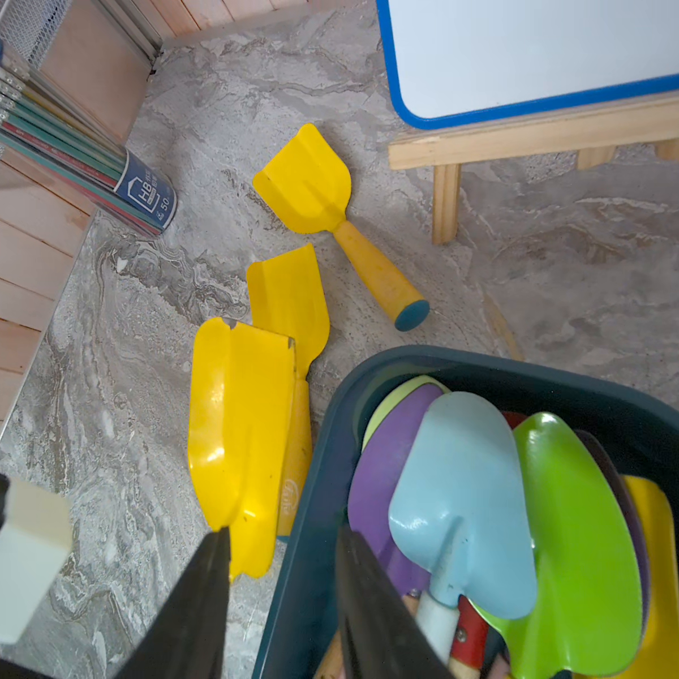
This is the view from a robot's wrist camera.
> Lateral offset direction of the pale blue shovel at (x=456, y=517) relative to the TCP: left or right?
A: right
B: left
A
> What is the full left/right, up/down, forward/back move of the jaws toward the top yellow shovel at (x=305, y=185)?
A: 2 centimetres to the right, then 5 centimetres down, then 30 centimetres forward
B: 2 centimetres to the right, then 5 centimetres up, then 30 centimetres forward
B
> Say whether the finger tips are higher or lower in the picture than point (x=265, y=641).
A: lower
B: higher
B
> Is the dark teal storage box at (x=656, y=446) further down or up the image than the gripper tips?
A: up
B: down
A
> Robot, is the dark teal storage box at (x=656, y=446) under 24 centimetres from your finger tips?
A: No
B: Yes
B
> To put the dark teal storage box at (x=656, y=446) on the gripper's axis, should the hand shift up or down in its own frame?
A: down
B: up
A
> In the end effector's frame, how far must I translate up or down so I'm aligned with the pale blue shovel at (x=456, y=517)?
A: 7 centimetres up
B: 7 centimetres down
B
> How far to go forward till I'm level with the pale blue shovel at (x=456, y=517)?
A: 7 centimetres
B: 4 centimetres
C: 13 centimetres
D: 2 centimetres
A
